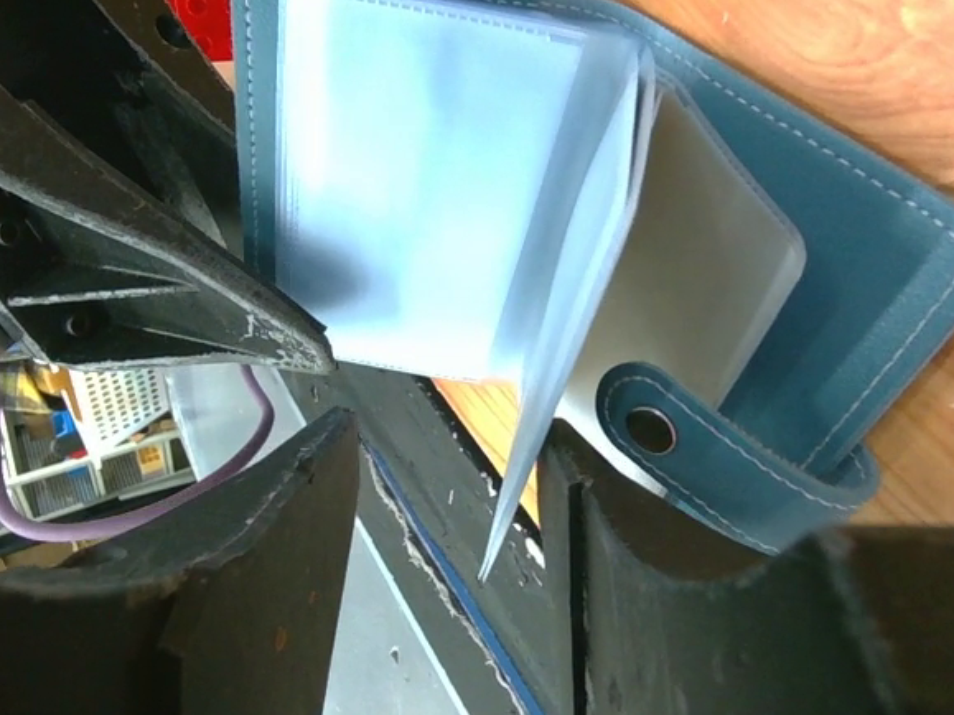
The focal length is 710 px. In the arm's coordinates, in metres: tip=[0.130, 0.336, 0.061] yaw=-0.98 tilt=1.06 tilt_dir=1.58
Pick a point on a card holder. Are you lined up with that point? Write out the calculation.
Card holder: at (755, 457)
Going straight down, the gripper lands at: (609, 372)
Offset right in the picture ≈ 0.057 m
Offset up in the picture ≈ 0.013 m (measured in the arm's xy plane; from this camera angle, the point appears below the landing spot)
Picture right, in the arm's axes = (cos(yaw), sin(yaw)) = (cos(-0.98), sin(-0.98)) = (0.557, -0.830)
Picture up, in the arm's axes = (-sin(yaw), cos(yaw)) = (0.830, 0.557)
Move = offset right × picture right + offset up × picture up = 0.057 × (0.557, -0.830) + 0.013 × (0.830, 0.557) = (0.043, -0.040) m
Goal = tip + move = (0.130, 0.336) + (0.043, -0.040) = (0.173, 0.296) m
Distance to move = √(0.043² + (-0.040)²) = 0.059 m
Lined up (within 0.02 m)? 0.059 ≥ 0.02, so no
